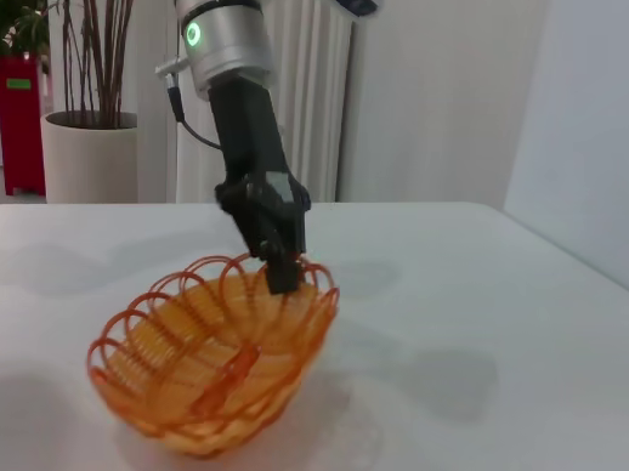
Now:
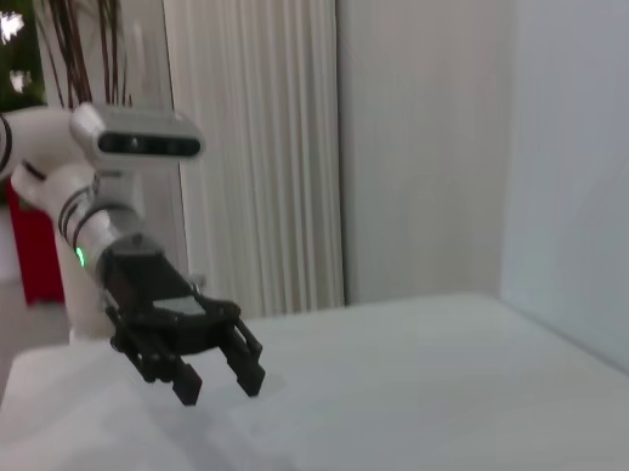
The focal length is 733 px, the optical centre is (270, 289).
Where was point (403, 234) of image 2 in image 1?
[407, 148]
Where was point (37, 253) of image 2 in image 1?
[21, 140]
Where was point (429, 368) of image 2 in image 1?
[422, 267]
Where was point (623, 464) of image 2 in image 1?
[621, 375]
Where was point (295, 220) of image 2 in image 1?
[294, 126]
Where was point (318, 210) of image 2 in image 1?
[320, 118]
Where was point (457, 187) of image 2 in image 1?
[472, 95]
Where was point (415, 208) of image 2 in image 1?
[424, 119]
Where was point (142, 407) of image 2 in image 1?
[112, 269]
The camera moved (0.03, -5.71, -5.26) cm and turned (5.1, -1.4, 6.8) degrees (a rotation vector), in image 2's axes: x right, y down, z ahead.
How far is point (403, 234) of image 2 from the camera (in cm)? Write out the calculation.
Match in image 1: (407, 148)
Lens distortion: small
Corrected for the turn = (407, 148) rotated by (-5.1, 1.4, -6.8) degrees = (410, 198)
Disparity in y = 198 − 234 = -36 px
Pixels from centre = 198 − 289 = -91 px
Depth = (focal length × move down − pixels from centre × move ahead) ÷ disparity = (733 × (-5.71) − (-91) × (-5.26)) ÷ (-36) = (-4185.43 − 478.66) ÷ (-36) = -4664.09 ÷ (-36) = 129.6 cm
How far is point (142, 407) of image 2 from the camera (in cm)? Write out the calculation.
Match in image 1: (112, 269)
Lens distortion: small
Corrected for the turn = (112, 269) rotated by (-5.1, 1.4, -6.8) degrees = (133, 352)
Disparity in y = 352 − 407 = -55 px
Pixels from centre = 352 − 289 = 63 px
Depth = (focal length × move down − pixels from centre × move ahead) ÷ disparity = (733 × (-5.71) − 63 × (-5.26)) ÷ (-55) = (-4185.43 − (-331.38)) ÷ (-55) = -3854.05 ÷ (-55) = 70.1 cm
